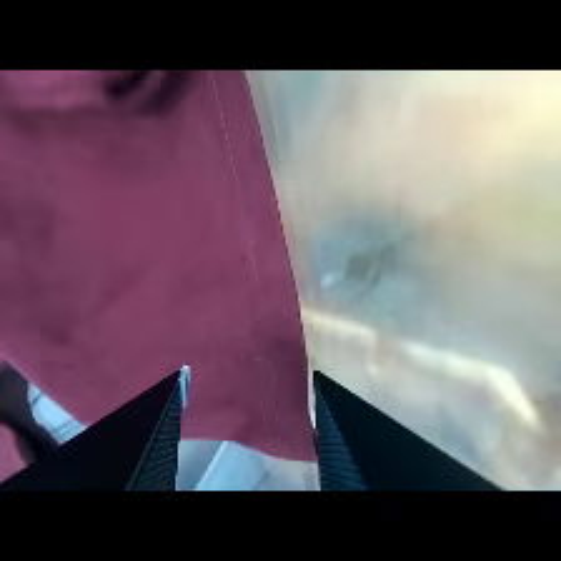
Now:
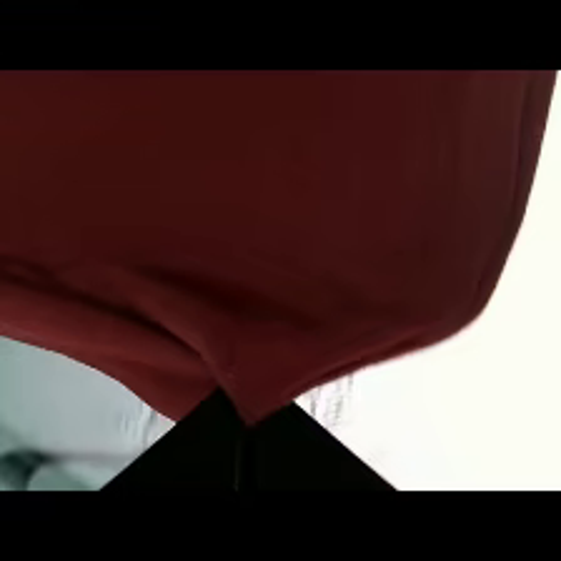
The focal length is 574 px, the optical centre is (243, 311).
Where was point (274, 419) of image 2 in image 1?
on the gripper
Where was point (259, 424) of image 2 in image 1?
on the gripper
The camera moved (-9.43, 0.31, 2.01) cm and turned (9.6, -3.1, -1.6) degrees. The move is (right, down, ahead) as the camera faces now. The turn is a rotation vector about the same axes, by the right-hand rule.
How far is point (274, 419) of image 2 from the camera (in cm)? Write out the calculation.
Match in image 1: it moves with the camera, so can't triangulate
Depth ≈ 13.1 cm
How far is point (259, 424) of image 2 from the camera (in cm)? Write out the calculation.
Match in image 1: it moves with the camera, so can't triangulate
Depth ≈ 13.5 cm
